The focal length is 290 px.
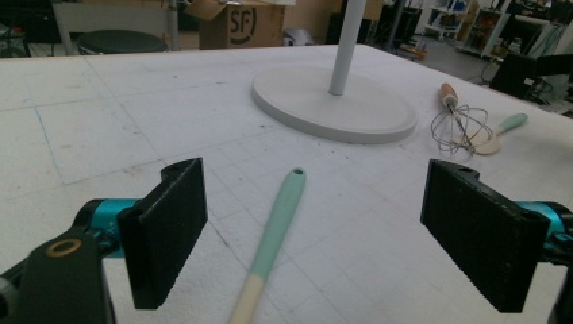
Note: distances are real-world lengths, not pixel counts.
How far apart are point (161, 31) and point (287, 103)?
73.98 inches

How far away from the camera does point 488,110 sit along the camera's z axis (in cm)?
45.5

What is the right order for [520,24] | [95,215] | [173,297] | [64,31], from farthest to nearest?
1. [520,24]
2. [64,31]
3. [173,297]
4. [95,215]

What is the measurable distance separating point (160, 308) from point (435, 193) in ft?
0.421

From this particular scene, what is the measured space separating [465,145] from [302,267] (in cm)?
26.9

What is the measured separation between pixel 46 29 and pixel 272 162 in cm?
271.7

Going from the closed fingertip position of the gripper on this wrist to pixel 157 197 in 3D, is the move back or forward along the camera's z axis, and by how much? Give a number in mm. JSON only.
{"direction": "back", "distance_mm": 41}

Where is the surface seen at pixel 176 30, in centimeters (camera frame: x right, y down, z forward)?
(-70.2, -83.6, 185.7)

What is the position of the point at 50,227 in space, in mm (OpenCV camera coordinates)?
(-131, 37, 162)

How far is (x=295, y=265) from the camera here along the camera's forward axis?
0.167 m

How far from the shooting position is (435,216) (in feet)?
0.319

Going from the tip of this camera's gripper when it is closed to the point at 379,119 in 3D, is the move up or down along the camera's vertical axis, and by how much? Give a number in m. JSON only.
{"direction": "up", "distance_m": 0.055}

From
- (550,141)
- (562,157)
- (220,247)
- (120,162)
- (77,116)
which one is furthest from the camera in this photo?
(550,141)

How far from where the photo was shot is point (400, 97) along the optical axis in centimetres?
40.3

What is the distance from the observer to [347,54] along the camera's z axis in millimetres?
340

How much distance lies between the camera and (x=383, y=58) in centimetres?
62.9

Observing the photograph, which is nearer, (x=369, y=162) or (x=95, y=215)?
(x=95, y=215)

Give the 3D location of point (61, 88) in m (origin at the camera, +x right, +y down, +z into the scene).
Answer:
(-0.229, -0.075, 0.296)

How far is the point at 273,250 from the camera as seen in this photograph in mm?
169

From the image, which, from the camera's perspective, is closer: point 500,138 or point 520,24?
point 500,138

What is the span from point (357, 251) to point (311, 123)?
14.7cm

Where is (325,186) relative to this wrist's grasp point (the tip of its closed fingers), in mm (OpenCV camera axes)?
(21, 12, 117)

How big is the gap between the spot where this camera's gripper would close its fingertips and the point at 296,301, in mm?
73

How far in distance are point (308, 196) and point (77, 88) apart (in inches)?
10.54

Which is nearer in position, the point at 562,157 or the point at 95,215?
the point at 95,215

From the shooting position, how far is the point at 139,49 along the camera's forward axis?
1106 mm

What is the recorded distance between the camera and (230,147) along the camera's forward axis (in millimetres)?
255
